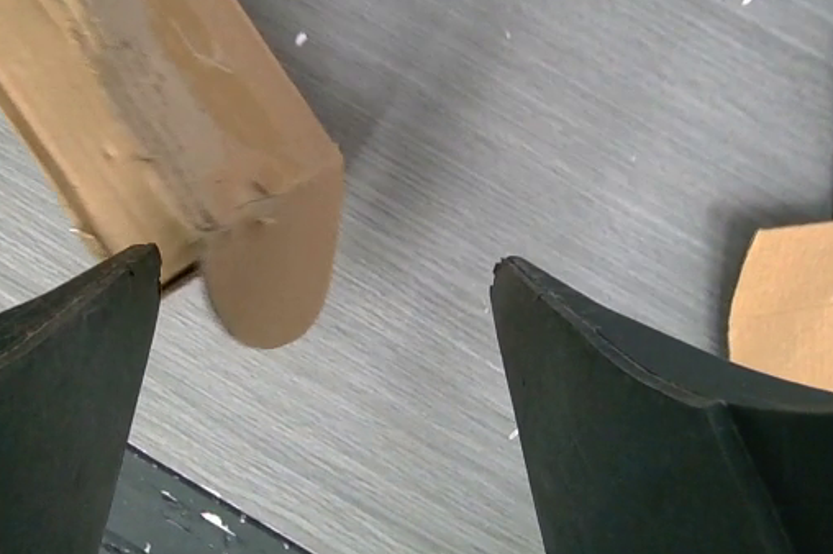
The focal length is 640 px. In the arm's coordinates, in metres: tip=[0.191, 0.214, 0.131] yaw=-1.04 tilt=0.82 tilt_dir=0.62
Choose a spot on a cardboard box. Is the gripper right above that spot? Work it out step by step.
Cardboard box: pixel (91, 12)
Spot straight below the gripper: (357, 218)
Gap right in the picture ~ -0.042 m
Gap up in the picture ~ 0.053 m
Picture right, in the arm's axes = (cos(yaw), sin(yaw)) = (cos(-1.04), sin(-1.04)) = (0.506, -0.862)
Picture up, in the arm's axes = (-sin(yaw), cos(yaw)) = (0.862, 0.506)
Move = gap right * picture right + gap up * picture up = -0.042 * (0.506, -0.862) + 0.053 * (0.862, 0.506) = (0.024, 0.063) m
Goal = tip + move = (0.191, 0.214) + (0.024, 0.063) = (0.215, 0.277) m
Length of the move = sqrt(0.024**2 + 0.063**2) = 0.067 m
Lined up (within 0.02 m)? 0.067 >= 0.02, so no
